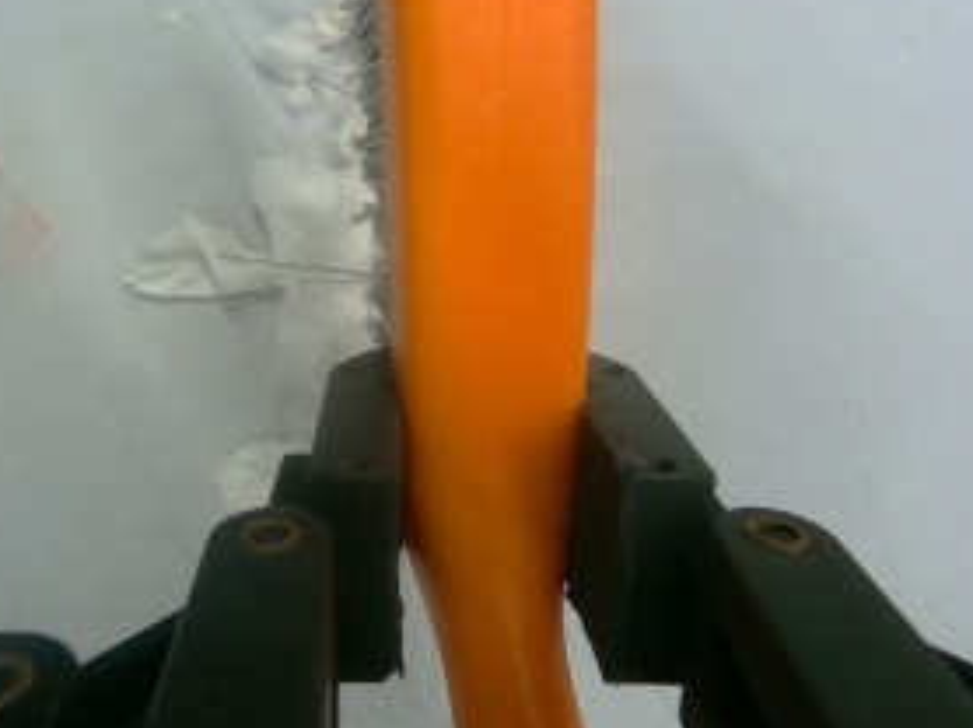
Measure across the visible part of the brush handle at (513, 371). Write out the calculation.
True span ≈ 2.2 cm
Edges: (397, 371), (586, 371)
Span in pixels = 586 - 397 = 189 px
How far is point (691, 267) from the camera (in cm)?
23.8
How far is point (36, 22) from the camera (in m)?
0.26
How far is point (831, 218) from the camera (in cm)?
24.3
